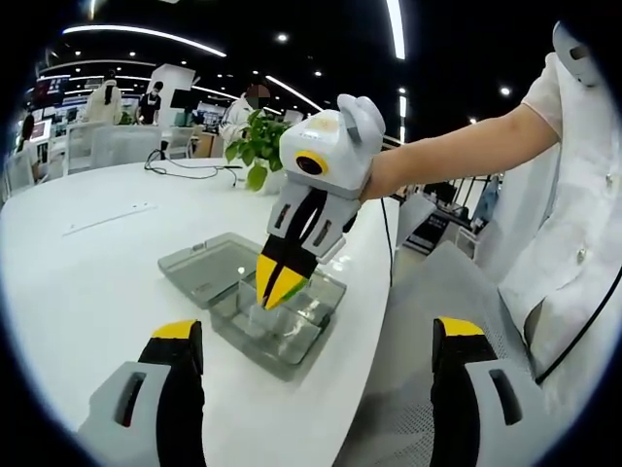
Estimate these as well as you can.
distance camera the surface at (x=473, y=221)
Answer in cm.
About 225.9 cm from the camera.

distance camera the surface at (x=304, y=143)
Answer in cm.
About 13.7 cm from the camera.

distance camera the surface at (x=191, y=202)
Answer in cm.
About 49.0 cm from the camera.

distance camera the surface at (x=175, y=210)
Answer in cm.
About 42.3 cm from the camera.

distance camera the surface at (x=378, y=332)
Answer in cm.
About 28.0 cm from the camera.

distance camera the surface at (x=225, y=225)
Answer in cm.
About 44.3 cm from the camera.

